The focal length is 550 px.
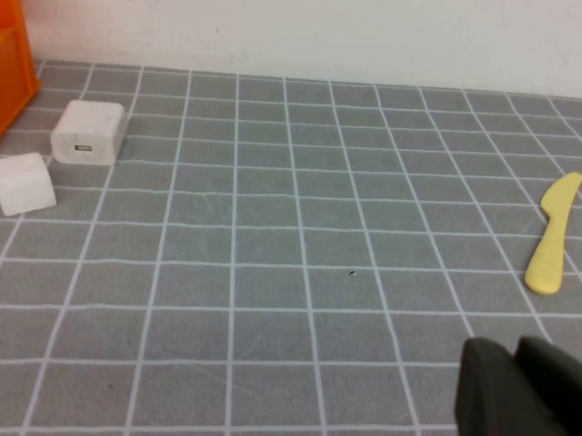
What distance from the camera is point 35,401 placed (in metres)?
0.285

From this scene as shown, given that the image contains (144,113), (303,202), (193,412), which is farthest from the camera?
(144,113)

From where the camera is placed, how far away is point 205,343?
324mm

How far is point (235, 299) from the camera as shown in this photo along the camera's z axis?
0.352 meters

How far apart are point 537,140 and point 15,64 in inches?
19.47

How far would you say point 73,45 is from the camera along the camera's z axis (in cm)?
57.5

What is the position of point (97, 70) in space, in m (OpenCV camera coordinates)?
(-0.195, -0.164, 0.568)

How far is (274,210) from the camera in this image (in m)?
0.426

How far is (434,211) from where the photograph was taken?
1.476 feet

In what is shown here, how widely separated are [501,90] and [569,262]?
28.6 cm

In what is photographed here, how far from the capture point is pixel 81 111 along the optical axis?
0.452 metres

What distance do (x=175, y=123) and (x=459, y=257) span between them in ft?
0.914

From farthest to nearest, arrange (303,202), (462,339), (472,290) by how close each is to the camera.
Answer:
(303,202) > (472,290) > (462,339)

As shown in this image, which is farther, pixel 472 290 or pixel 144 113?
pixel 144 113

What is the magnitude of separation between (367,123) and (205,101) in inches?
6.41

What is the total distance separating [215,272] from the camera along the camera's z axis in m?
0.367

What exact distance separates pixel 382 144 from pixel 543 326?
0.225 meters

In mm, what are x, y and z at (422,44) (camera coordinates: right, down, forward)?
(144, -200, 600)

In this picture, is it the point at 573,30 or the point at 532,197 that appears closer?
the point at 532,197

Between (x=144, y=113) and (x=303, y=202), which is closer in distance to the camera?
(x=303, y=202)

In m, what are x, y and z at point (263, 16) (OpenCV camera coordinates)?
(-0.027, -0.220, 0.571)

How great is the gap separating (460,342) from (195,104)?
338 millimetres

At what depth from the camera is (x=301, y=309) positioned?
0.352 m
